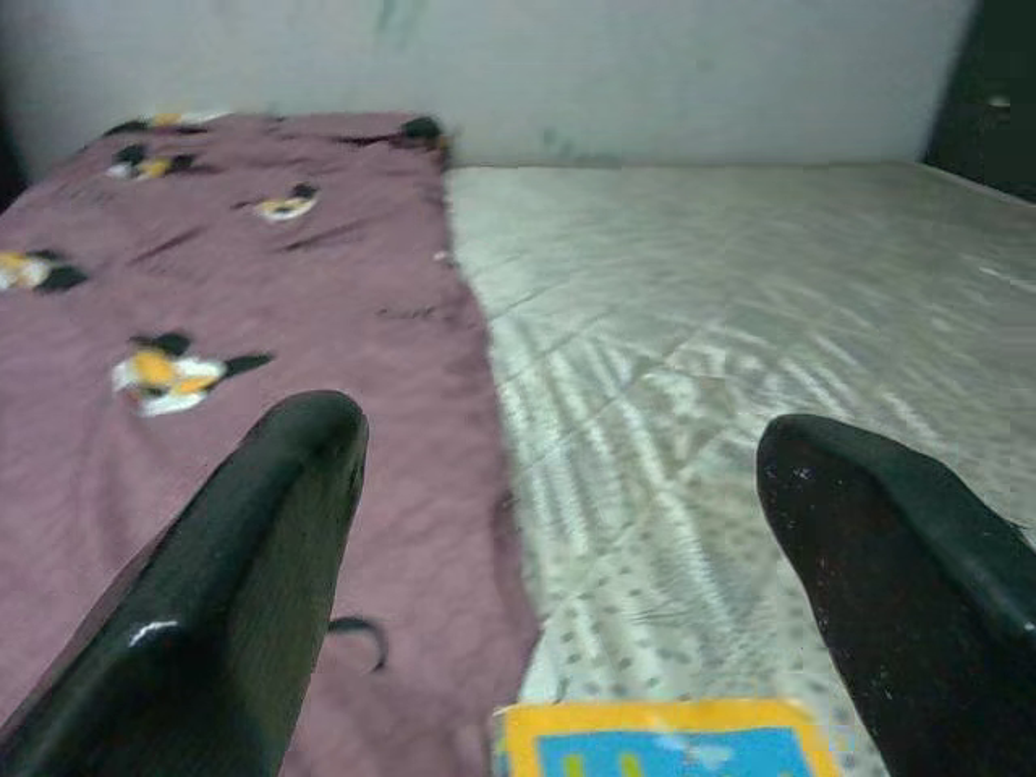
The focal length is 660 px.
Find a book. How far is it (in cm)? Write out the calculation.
Pixel: (738, 737)
Endpoints: (497, 738), (824, 738)
Apparent size = 824 - 497 = 327 px
Physical size ≈ 16.4 cm
Distance from the camera = focal length × physical size / apparent size = 660 × 16.4 / 327 = 33.1 cm
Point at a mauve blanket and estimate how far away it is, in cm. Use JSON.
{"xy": [343, 295], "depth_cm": 69.5}
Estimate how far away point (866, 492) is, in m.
0.074
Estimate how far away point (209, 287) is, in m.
0.709
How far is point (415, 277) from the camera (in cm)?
72.9
